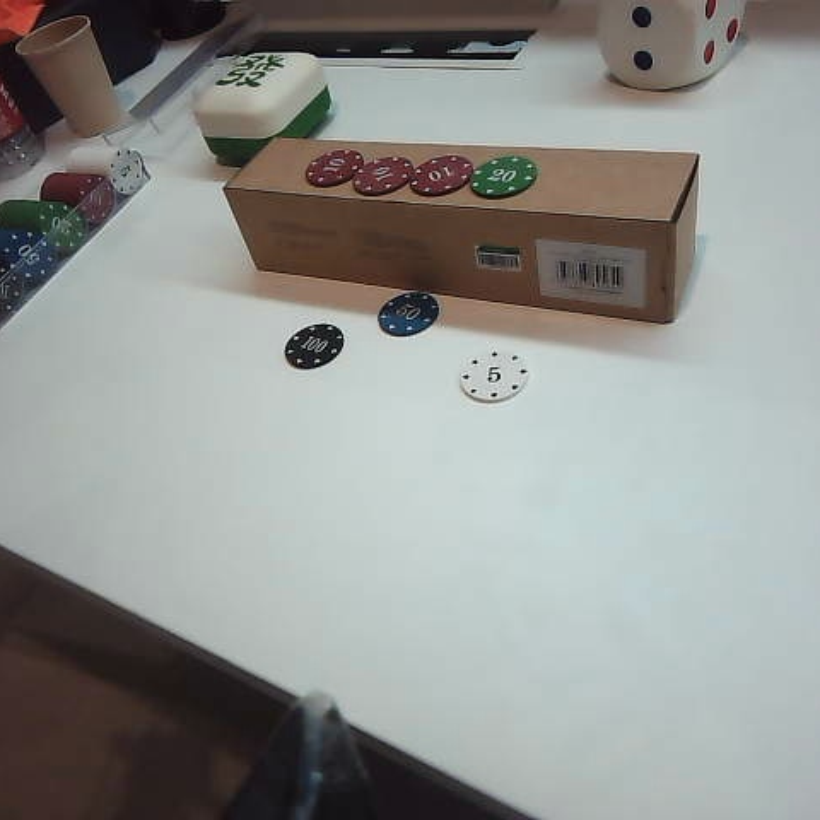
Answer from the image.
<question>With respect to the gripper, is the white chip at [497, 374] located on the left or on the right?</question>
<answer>right</answer>
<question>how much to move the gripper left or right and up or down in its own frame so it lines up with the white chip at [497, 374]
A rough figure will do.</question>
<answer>3 inches right, then 5 inches down</answer>
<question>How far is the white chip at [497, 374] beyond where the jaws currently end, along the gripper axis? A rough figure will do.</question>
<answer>13 inches</answer>
